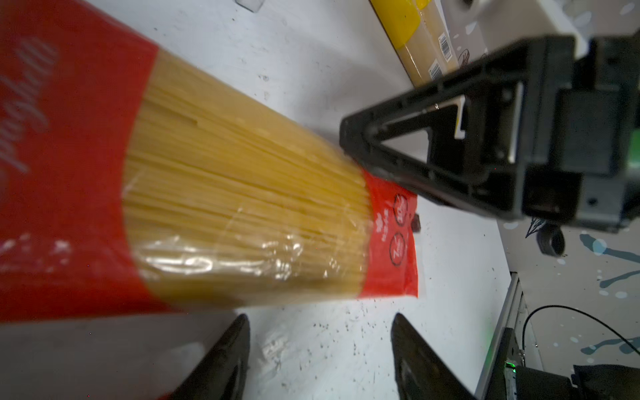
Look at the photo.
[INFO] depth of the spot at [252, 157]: 0.086 m.
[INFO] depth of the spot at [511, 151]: 0.087 m.
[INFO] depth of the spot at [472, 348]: 0.265 m.
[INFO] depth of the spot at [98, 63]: 0.060 m.
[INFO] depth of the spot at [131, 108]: 0.062 m.
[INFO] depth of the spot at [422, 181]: 0.105 m.
